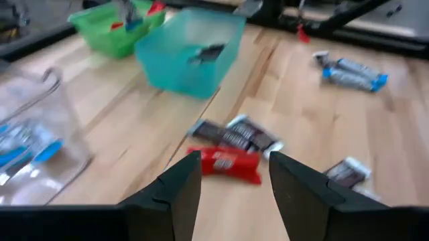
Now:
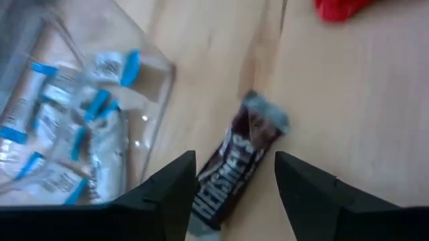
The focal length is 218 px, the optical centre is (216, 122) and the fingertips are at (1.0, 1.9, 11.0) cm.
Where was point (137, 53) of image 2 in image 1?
[64, 140]
